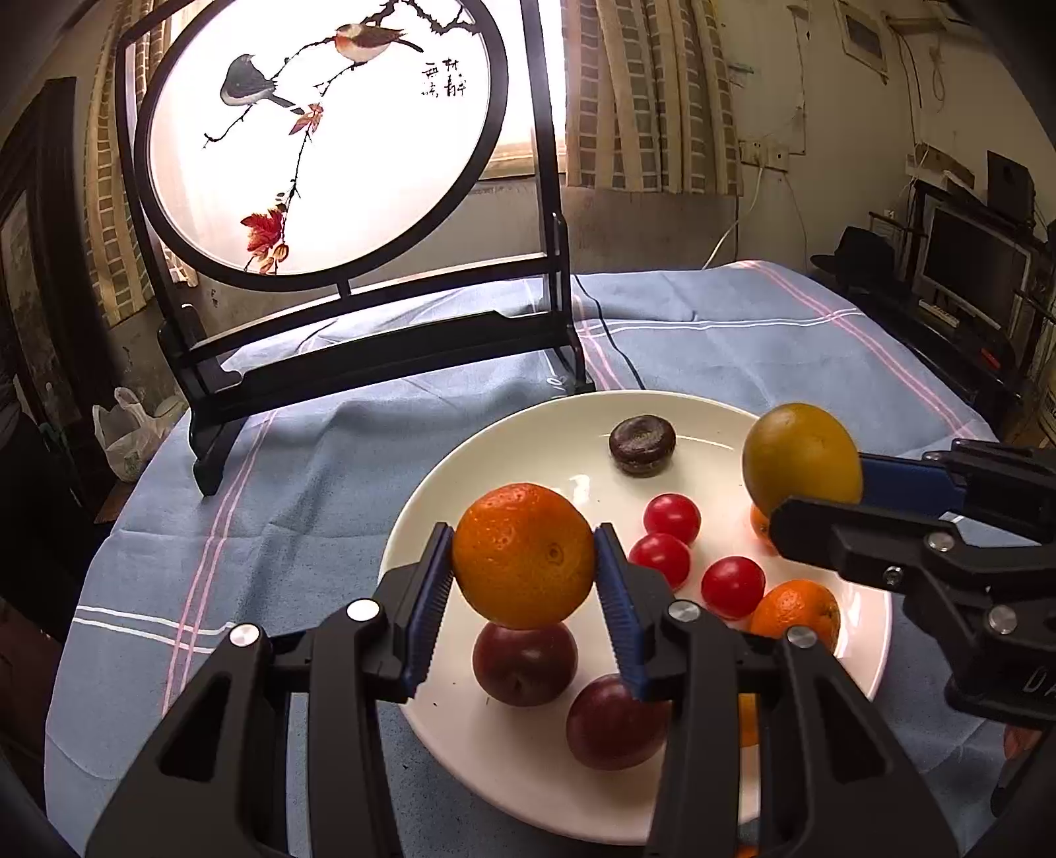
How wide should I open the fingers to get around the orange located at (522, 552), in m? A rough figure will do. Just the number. 0.04
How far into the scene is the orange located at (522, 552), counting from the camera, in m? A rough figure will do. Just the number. 0.10
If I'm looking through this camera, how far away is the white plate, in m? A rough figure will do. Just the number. 0.12
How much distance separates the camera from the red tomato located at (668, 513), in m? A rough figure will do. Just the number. 0.19
